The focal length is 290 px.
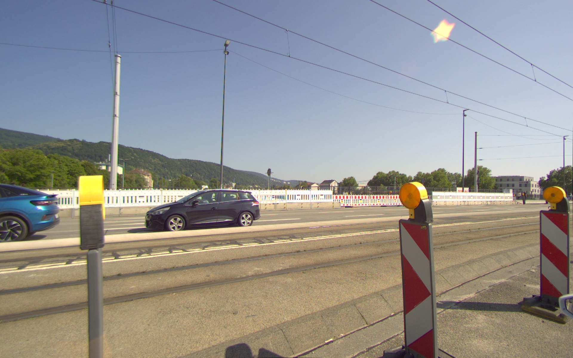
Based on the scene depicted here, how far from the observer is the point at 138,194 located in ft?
56.5

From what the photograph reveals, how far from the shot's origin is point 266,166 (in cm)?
2467

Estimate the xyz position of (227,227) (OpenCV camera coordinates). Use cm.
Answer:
(-195, 143, 942)

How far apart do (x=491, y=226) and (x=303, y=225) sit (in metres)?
6.23

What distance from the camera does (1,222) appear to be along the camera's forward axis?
7.95 metres

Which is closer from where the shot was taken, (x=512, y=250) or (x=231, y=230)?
(x=512, y=250)

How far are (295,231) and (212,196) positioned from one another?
4.06 meters

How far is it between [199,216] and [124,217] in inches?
242

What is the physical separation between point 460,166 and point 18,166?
249 feet

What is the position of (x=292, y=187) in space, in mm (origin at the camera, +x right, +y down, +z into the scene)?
(251, 457, 22346)

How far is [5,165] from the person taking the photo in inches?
2124

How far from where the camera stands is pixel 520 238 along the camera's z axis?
763 cm

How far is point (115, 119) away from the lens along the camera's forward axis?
1901 centimetres

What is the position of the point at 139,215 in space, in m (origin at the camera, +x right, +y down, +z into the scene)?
(-7.87, 1.75, 15.53)

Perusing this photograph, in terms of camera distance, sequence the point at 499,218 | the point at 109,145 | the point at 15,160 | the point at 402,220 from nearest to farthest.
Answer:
the point at 402,220, the point at 499,218, the point at 109,145, the point at 15,160

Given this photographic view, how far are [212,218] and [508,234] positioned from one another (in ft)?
30.1

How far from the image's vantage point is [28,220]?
8004 millimetres

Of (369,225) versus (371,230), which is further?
(369,225)

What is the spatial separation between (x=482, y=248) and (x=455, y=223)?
4658mm

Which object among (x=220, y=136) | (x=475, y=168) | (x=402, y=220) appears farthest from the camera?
(x=475, y=168)

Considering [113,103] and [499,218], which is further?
[113,103]

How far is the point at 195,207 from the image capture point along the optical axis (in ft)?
34.3

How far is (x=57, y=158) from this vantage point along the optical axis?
7983 cm
